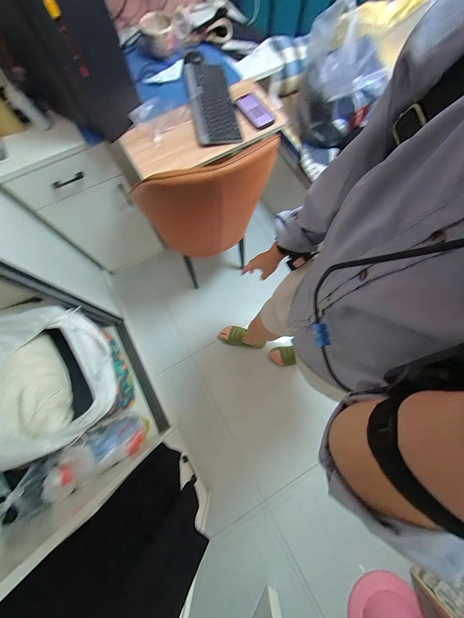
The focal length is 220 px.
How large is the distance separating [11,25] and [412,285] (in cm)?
121.1

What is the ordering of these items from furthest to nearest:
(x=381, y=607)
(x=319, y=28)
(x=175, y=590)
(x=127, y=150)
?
(x=381, y=607)
(x=319, y=28)
(x=127, y=150)
(x=175, y=590)

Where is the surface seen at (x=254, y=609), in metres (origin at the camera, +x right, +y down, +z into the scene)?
(0.108, 1.431, 1.044)

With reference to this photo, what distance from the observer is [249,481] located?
1145 mm

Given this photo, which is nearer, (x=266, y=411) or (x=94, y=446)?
(x=94, y=446)

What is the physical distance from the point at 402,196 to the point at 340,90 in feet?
3.56

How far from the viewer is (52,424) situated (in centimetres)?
73.9

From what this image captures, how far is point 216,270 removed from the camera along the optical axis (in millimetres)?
1455

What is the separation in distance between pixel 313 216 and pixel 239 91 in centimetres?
71.5

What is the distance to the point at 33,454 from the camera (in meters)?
0.67

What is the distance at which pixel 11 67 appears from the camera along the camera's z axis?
2.605ft

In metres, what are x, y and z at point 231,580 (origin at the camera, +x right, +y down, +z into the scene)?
(-0.005, 1.425, 1.152)

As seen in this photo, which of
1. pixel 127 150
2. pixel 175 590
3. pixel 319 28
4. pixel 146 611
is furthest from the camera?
pixel 319 28

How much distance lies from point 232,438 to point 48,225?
4.549 ft

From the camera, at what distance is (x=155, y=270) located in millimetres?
1580

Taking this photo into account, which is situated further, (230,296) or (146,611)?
(230,296)

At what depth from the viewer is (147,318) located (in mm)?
1319

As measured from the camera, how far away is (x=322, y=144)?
1.06 meters

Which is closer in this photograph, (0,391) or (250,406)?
(0,391)

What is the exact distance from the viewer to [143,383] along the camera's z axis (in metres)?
1.18

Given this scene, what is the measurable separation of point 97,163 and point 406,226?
39.37 inches

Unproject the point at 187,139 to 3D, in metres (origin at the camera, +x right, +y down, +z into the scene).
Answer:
(-0.148, -0.566, 0.731)
